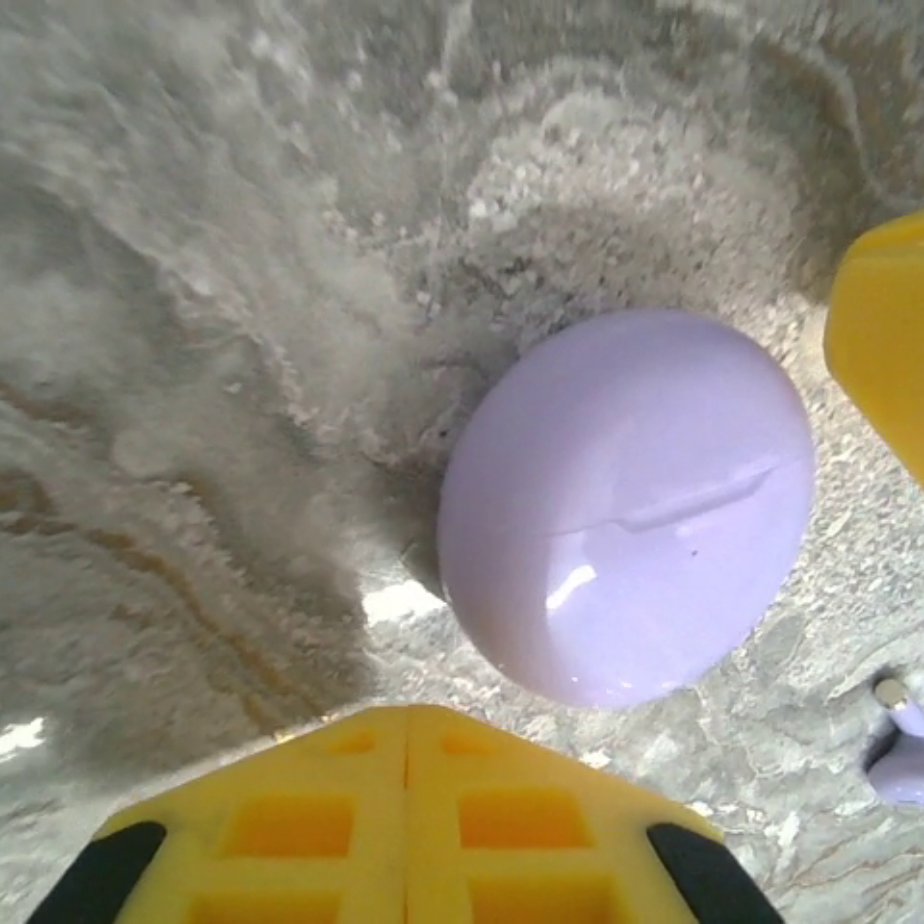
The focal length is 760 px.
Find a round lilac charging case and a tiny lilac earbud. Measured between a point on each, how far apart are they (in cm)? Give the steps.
Round lilac charging case: at (626, 505), depth ≈ 7.8 cm
Tiny lilac earbud: at (911, 755), depth ≈ 15.5 cm
Gap across the image ≈ 10.1 cm
Depth gap = 15.5 − 7.8 = 7.7 cm
Distance = √(gap across the image² + depth gap²) = √(10.1² + 7.7²) = 12.7 cm
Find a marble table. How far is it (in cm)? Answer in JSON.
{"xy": [58, 385], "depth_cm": 7.3}
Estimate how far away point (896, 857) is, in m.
0.181
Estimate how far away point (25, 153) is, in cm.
6.5
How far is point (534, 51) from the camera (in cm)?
8.0
